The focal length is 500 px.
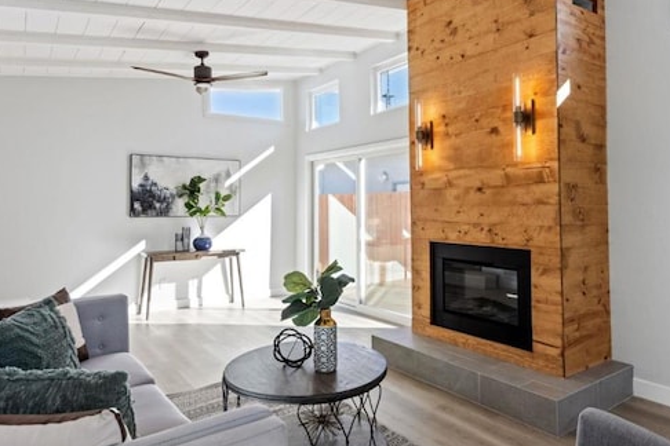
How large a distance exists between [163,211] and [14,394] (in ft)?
17.7

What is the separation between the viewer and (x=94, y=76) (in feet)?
20.3

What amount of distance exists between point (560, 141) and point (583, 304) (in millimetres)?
1106

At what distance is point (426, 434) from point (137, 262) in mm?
4748

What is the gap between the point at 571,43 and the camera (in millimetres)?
3183

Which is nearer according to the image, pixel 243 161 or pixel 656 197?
pixel 656 197

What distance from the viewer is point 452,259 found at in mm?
3982

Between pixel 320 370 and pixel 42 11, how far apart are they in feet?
11.5

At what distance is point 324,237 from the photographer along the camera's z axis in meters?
7.02

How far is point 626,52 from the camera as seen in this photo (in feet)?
10.7

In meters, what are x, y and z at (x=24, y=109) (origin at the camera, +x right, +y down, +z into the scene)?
(-3.52, -1.30, 5.94)

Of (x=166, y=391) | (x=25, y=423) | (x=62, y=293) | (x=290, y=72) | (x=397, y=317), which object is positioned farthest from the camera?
(x=290, y=72)

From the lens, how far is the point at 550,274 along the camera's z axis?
3212 mm

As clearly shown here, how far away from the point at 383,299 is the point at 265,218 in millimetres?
2333

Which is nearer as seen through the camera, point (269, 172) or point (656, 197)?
point (656, 197)

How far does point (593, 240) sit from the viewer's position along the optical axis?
3.35 m

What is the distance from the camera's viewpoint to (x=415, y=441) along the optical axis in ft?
9.32

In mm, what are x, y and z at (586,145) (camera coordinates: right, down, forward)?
(1703, -527, 3285)

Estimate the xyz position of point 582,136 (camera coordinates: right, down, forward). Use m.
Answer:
(1.66, -0.58, 3.26)

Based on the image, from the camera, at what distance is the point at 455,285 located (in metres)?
4.01

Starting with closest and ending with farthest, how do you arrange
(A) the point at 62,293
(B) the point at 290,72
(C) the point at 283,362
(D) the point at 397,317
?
1. (C) the point at 283,362
2. (A) the point at 62,293
3. (D) the point at 397,317
4. (B) the point at 290,72

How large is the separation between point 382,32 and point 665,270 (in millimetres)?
3490

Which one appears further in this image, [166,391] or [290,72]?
[290,72]
